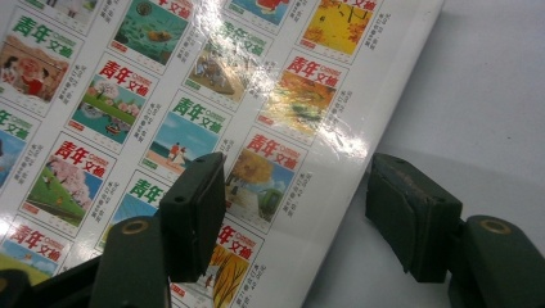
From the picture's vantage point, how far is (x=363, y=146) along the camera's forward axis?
0.093m

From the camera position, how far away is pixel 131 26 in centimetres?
11.3

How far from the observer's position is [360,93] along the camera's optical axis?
95 mm

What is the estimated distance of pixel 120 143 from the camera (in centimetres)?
10.8

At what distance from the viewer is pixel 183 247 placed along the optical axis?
0.068 metres

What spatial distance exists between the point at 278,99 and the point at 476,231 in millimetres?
68

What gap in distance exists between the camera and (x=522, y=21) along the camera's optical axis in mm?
109

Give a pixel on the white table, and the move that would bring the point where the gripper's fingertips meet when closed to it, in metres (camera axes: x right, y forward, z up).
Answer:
(489, 96), offset (0.074, -0.007, 0.029)

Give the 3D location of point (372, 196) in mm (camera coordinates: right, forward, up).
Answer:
(32, 88, -13)

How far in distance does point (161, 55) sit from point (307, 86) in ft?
0.194

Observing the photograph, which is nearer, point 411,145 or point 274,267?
point 274,267

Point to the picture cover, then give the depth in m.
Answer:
(193,82), 0.106 m

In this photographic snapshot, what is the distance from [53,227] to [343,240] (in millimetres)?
114

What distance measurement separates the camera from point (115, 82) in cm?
11.1

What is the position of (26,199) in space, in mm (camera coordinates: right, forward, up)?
(-98, 110, -18)

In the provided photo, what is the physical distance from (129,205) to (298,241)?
0.064 metres

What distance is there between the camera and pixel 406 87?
0.398 ft
